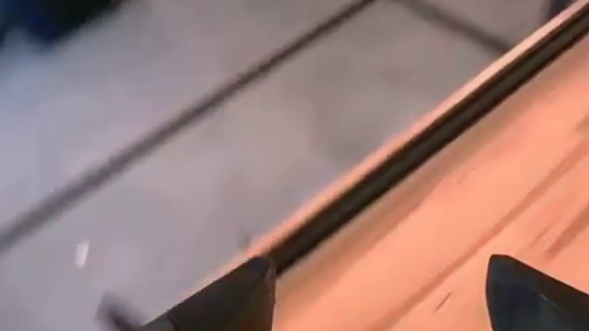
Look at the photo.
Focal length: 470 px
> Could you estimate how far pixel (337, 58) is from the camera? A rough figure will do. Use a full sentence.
In camera coordinates, pixel (337, 58) has a depth of 2.00 m.
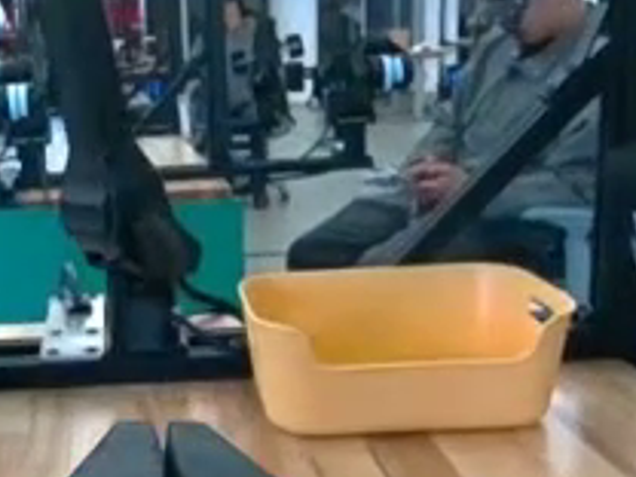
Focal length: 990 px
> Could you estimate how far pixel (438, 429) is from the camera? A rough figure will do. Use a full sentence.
In camera coordinates, pixel (438, 429) has a depth of 0.67 m.
